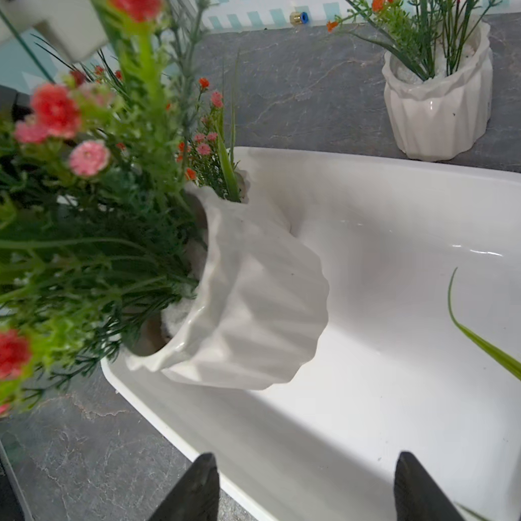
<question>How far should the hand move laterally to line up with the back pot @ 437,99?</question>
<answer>For the back pot @ 437,99: 0.103 m to the right.</answer>
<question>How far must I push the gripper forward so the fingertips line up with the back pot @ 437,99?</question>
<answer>I'd say 0.249 m.</answer>
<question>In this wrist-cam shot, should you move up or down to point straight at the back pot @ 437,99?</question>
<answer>Up, in the image.</answer>
